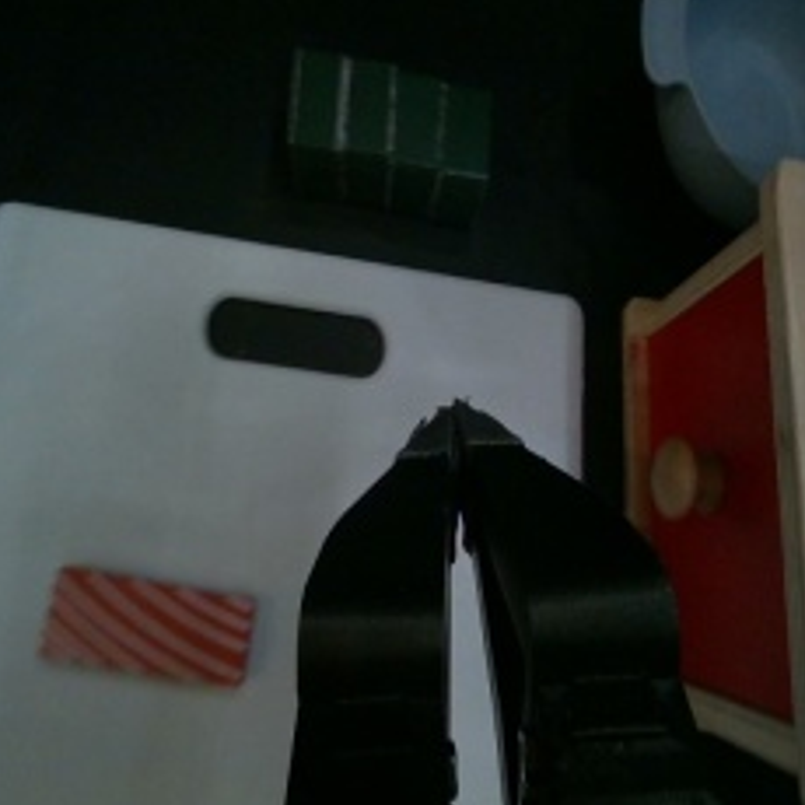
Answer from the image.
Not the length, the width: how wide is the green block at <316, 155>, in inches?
Around 0.8in, I'd say.
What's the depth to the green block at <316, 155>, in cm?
Approximately 23.0cm.
